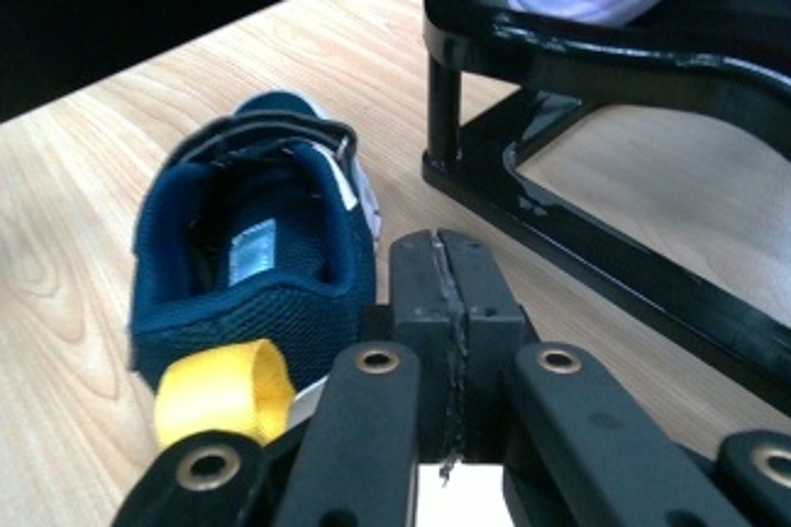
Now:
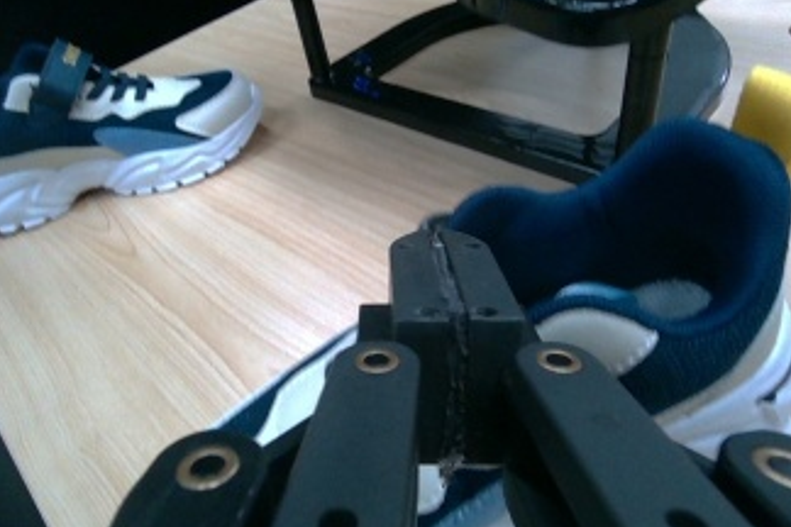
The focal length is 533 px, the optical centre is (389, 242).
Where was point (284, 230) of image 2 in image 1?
hidden
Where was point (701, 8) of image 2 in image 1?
out of view
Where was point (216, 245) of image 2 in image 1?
hidden
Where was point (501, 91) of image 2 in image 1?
[720, 235]
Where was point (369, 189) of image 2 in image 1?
hidden
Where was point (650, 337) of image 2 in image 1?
out of view
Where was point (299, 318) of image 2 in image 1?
out of view
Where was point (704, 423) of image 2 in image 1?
out of view
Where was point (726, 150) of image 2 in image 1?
out of view
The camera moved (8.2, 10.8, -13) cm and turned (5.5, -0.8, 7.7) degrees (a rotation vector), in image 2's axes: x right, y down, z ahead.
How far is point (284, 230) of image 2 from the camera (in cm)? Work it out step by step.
Match in image 1: hidden, so can't triangulate
Depth by eye ≈ 31.1 cm
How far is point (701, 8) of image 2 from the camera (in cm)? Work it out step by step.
Match in image 1: out of view, so can't triangulate
Depth by eye ≈ 42.1 cm
